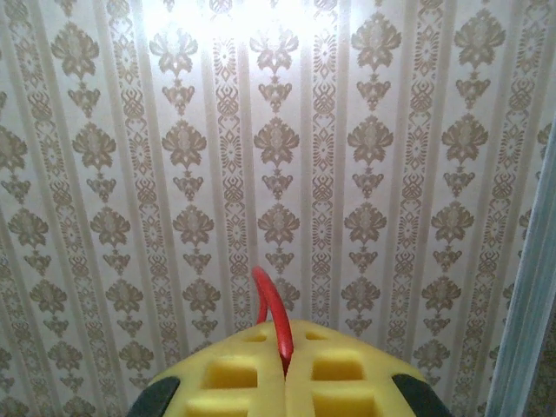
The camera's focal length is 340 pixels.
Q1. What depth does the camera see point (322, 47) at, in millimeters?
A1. Approximately 469mm.

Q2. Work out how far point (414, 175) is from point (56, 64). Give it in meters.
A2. Estimated: 0.556m.

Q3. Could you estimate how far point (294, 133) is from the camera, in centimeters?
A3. It's 50.9cm away.

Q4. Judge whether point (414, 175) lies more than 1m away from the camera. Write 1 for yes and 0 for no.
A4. 0

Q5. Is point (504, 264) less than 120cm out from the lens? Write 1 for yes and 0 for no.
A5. 1

